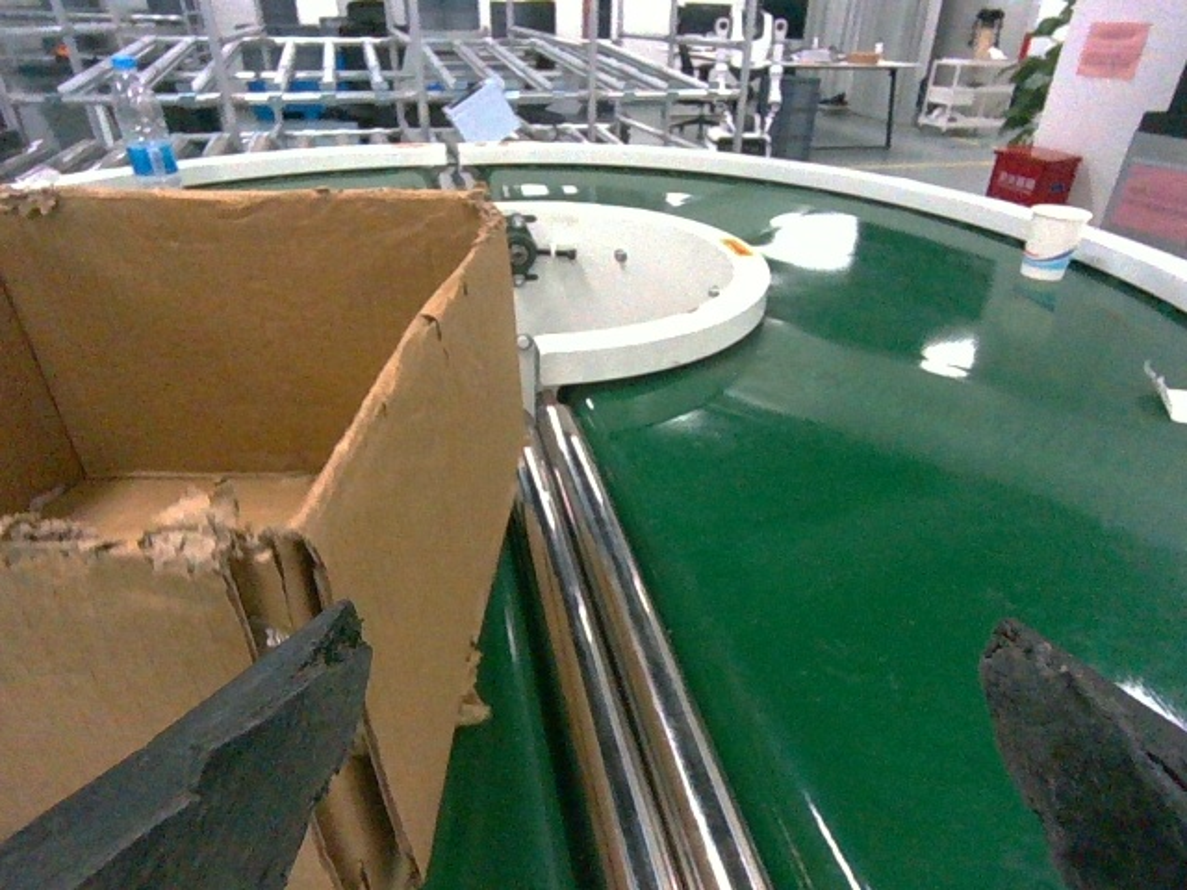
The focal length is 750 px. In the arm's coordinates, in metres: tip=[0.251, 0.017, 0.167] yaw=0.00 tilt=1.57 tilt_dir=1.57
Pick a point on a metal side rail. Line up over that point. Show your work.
Metal side rail: pixel (603, 666)
Spot straight below the gripper: below the image
Error right in the image ≈ -0.011 m
Error up in the image ≈ 0.215 m
Image right, in the arm's axes = (cos(yaw), sin(yaw)) = (cos(0.00), sin(0.00)) = (1.000, 0.000)
Image up, in the arm's axes = (-sin(yaw), cos(yaw)) = (0.000, 1.000)
Move = error right * image right + error up * image up = -0.011 * (1.000, 0.000) + 0.215 * (0.000, 1.000) = (-0.011, 0.215) m
Goal = tip + move = (0.251, 0.017) + (-0.011, 0.215) = (0.240, 0.232) m
Length of the move = sqrt((-0.011)^2 + 0.215^2) = 0.215 m
Lined up to begin with (within 0.02 m)? 0.215 >= 0.02, so no
